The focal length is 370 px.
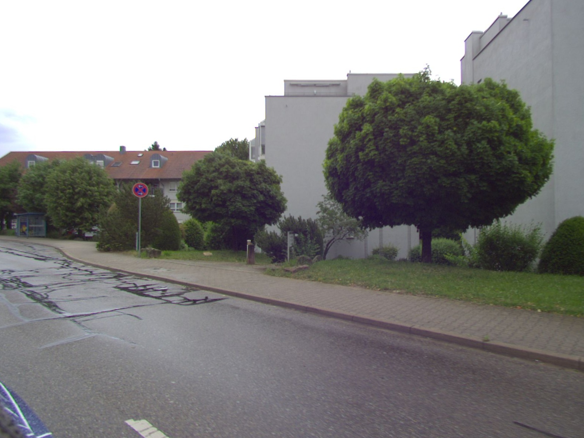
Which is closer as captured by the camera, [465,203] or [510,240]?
[465,203]

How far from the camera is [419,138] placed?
958cm

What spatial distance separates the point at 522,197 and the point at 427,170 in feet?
12.8

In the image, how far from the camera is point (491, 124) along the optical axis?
918 cm

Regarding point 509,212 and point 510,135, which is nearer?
point 510,135

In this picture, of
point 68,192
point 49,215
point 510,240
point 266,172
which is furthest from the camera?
point 49,215

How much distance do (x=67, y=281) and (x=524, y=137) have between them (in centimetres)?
1243

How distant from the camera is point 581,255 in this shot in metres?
10.6

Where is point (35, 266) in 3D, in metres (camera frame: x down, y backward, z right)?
(1.51, -12.57, -8.34)

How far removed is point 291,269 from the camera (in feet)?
32.9

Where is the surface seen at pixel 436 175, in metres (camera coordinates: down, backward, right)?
(-1.12, -9.67, 3.82)

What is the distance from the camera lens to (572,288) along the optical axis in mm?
6934

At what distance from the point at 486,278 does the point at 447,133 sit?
142 inches

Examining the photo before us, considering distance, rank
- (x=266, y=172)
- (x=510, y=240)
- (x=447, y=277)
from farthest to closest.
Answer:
(x=266, y=172) > (x=510, y=240) > (x=447, y=277)

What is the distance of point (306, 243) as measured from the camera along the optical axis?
37.9 ft

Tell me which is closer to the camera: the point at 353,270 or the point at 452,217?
the point at 353,270

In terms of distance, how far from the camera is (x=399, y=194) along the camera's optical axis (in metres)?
10.0

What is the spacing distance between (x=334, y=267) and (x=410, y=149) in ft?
12.1

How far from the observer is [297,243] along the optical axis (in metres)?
11.4

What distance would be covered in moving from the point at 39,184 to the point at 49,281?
114ft

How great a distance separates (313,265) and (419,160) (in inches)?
153

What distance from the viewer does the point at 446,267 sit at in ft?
32.5

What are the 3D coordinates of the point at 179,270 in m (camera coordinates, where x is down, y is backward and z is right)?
(1.50, -11.33, -3.34)
